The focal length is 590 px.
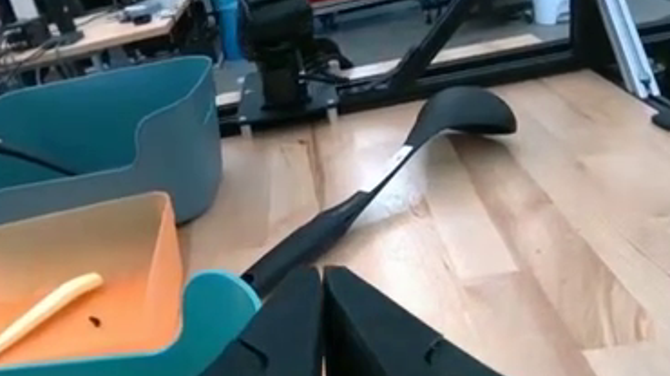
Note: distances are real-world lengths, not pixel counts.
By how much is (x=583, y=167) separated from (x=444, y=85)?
0.253 m

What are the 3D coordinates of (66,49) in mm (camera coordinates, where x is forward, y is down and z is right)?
(2020, -501, -972)

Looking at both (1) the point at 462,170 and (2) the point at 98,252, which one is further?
(1) the point at 462,170

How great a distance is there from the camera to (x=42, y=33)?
2.235 metres

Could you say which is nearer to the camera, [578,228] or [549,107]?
[578,228]

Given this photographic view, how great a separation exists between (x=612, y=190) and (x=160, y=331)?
1.236ft

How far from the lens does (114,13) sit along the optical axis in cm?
244.1

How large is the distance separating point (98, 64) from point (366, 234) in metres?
1.954

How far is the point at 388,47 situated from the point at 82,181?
129.69 inches

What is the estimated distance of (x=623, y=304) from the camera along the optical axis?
15.17 inches

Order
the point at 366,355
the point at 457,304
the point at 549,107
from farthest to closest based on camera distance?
the point at 549,107 → the point at 457,304 → the point at 366,355

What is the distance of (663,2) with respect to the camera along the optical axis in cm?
336.5

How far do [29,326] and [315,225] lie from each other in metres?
0.242

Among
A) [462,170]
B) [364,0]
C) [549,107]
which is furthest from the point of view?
[364,0]

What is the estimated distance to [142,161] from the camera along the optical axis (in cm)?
50.2

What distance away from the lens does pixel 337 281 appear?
0.097 meters

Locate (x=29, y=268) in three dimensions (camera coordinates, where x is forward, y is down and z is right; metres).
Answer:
(0.485, 0.071, -0.268)

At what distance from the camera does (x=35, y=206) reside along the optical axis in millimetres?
508

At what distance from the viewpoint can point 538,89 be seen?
2.389 ft

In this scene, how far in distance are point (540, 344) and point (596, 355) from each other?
30mm

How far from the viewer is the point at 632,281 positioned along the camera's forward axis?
0.405 m

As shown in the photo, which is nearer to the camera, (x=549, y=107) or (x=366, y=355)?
(x=366, y=355)

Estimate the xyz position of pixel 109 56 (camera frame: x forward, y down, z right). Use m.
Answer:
(2.123, -0.494, -0.849)
